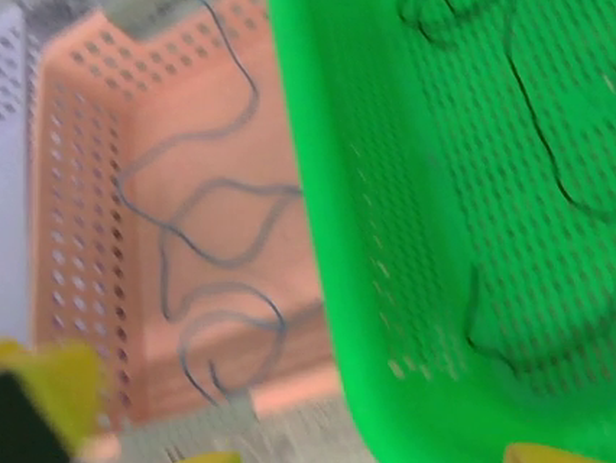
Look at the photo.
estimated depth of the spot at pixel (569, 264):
27 cm.
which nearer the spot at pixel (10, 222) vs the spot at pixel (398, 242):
The spot at pixel (398, 242).
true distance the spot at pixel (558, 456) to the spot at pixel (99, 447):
26 cm.
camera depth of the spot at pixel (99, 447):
28 cm.
